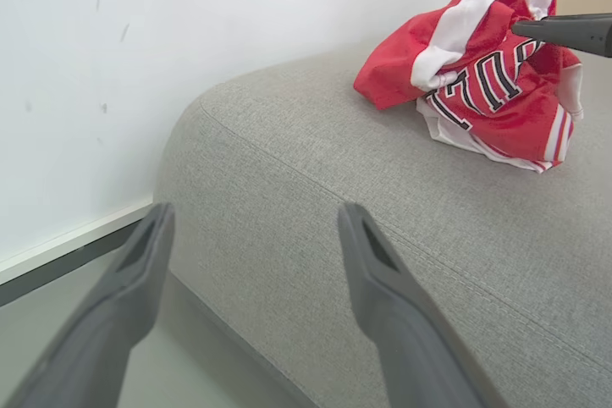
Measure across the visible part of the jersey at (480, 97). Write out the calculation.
Real size ~ 15.7 cm
Opposite edges: (440, 9), (512, 164)
Apparent size = sqrt((512 - 440)**2 + (164 - 9)**2) = 171 px
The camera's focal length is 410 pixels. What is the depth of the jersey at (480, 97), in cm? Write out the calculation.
Distance = focal length * real size / apparent size = 410 * 15.7 / 171 = 37.6 cm
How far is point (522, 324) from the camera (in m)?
0.30
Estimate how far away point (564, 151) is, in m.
0.34
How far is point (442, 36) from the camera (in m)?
0.37
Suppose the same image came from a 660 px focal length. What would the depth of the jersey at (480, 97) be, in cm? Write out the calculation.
Distance = focal length * real size / apparent size = 660 * 15.7 / 171 = 60.6 cm
